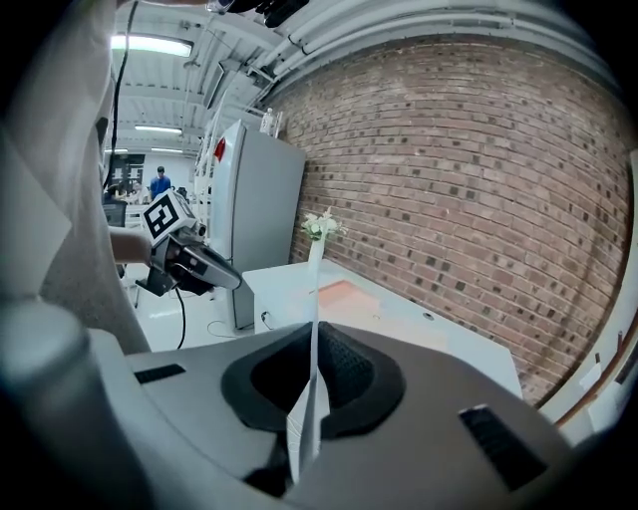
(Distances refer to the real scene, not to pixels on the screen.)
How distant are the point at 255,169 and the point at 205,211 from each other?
67.8 cm

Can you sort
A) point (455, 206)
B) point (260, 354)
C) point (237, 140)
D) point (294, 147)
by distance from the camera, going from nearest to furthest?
point (260, 354) < point (455, 206) < point (237, 140) < point (294, 147)

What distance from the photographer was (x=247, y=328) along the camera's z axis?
1.164 metres

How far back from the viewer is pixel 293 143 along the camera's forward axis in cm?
127.4

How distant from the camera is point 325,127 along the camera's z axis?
1.002 metres

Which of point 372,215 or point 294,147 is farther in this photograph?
point 294,147

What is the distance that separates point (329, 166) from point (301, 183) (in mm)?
312

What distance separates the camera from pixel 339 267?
99.3 centimetres

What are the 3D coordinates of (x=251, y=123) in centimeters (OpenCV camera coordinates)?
(-68.9, -129.8, 118.6)

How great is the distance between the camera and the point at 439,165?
567 millimetres

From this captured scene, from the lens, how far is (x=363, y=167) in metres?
0.847

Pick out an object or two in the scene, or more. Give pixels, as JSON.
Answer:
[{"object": "paper", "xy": [306, 417]}]

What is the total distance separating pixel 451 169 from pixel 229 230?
1257 millimetres

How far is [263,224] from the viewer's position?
3.322ft

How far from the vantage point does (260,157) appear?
2.723 feet

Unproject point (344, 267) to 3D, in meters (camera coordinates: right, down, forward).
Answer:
(0.169, 0.116, 1.006)

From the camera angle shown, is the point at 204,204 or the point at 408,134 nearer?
the point at 408,134

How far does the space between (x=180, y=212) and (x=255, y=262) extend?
2.961 feet
